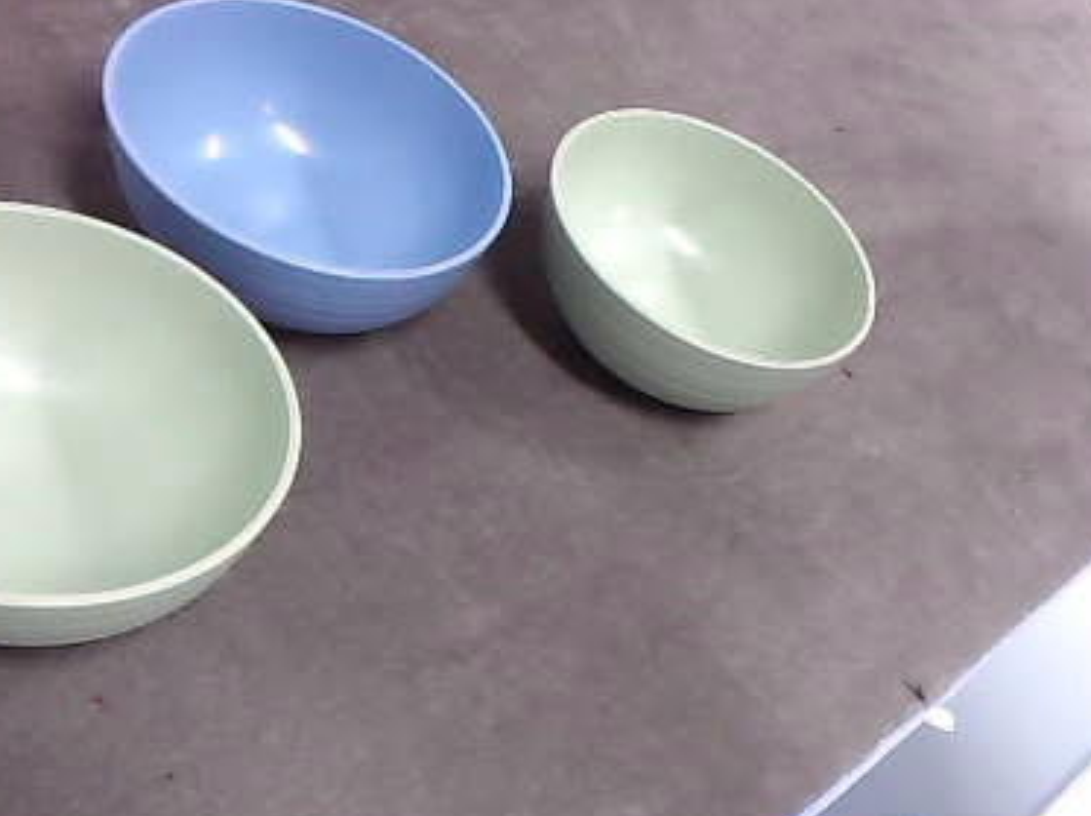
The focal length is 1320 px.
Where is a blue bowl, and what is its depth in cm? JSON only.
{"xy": [305, 159], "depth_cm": 50.8}
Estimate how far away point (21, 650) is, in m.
0.365
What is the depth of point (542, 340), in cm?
52.3
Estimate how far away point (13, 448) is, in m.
0.389
